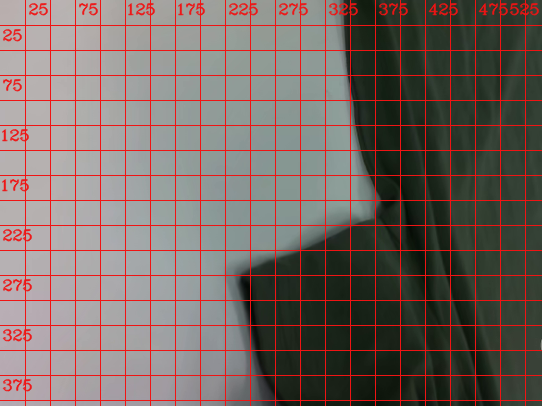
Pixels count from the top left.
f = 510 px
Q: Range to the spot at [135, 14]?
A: Roughly 18.5 cm from the viewpoint.
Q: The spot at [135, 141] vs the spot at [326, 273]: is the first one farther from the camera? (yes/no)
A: no
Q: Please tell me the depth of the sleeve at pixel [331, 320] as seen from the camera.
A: Roughly 21.0 cm.
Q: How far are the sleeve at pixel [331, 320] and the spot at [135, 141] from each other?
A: I get 10.5 cm.
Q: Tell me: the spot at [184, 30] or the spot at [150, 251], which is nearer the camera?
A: The spot at [150, 251] is nearer.
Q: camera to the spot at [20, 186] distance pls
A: Close to 14.7 cm.
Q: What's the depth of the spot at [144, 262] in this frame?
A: It's roughly 16.6 cm from the lens.
